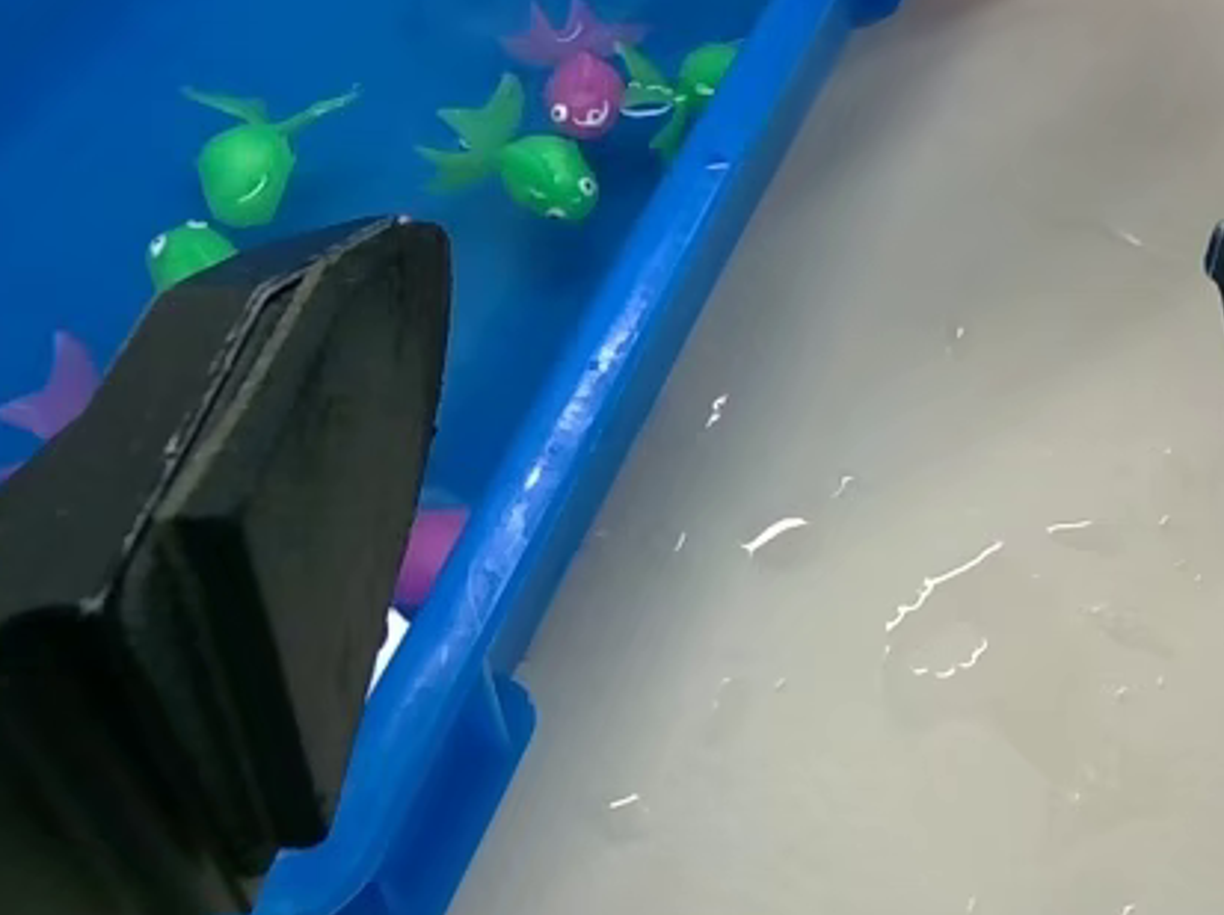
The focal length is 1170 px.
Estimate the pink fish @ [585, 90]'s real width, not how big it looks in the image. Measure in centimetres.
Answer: 1.7cm
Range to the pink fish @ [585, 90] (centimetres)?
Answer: 25.1cm
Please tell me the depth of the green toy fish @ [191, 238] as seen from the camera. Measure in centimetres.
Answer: 23.0cm
